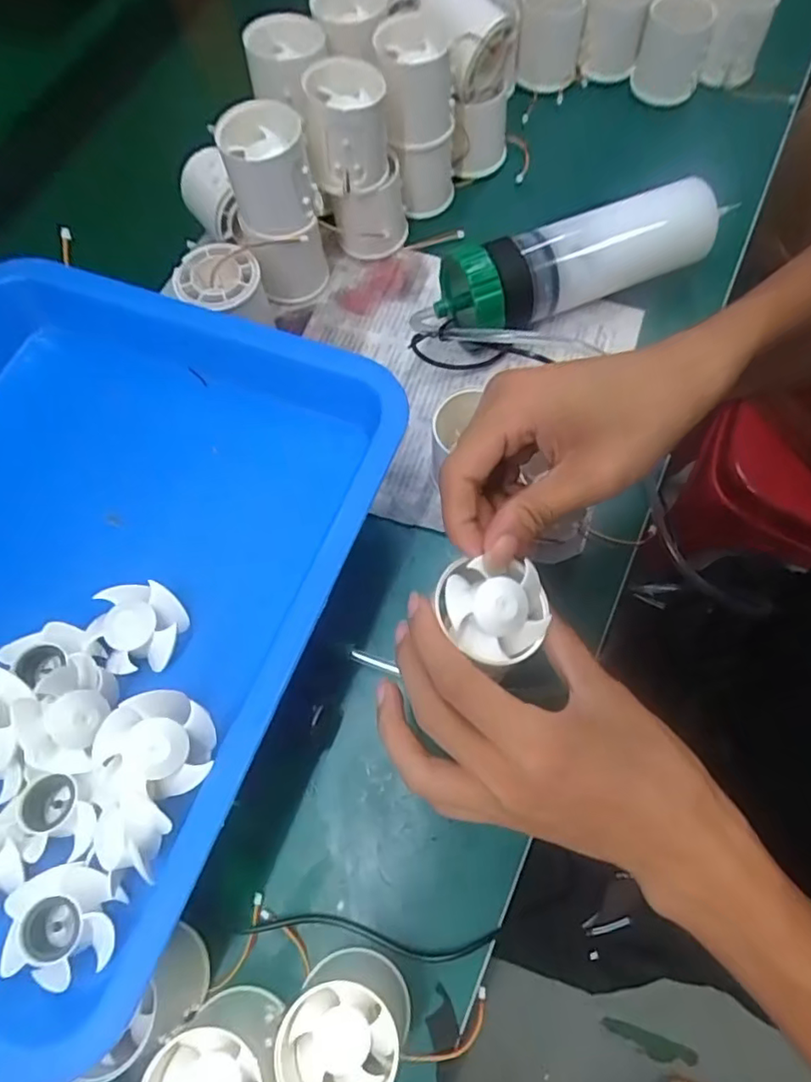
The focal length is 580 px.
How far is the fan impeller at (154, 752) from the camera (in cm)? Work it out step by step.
Endpoints: (109, 715), (210, 771)
True size ≈ 4.8 cm
Size in the image = √((210 − 109)² + (771 − 715)²) = 115 px
Depth = focal length × true size ÷ size in the image = 580 × 4.8 ÷ 115 = 24.2 cm
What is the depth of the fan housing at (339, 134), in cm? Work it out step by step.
Endpoints: (342, 56), (349, 192)
True size ≈ 8.7 cm
Size in the image = √((349 − 342)² + (192 − 56)²) = 136 px
Depth = focal length × true size ÷ size in the image = 580 × 8.7 ÷ 136 = 37.1 cm
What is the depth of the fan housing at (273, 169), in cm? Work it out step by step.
Endpoints: (248, 100), (283, 237)
True size ≈ 8.8 cm
Size in the image = √((283 − 248)² + (237 − 100)²) = 141 px
Depth = focal length × true size ÷ size in the image = 580 × 8.8 ÷ 141 = 36.2 cm
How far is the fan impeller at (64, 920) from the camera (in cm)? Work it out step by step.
Endpoints: (59, 865), (58, 994)
True size ≈ 5.2 cm
Size in the image = √((59 − 58)² + (994 − 865)²) = 129 px
Depth = focal length × true size ÷ size in the image = 580 × 5.2 ÷ 129 = 23.4 cm
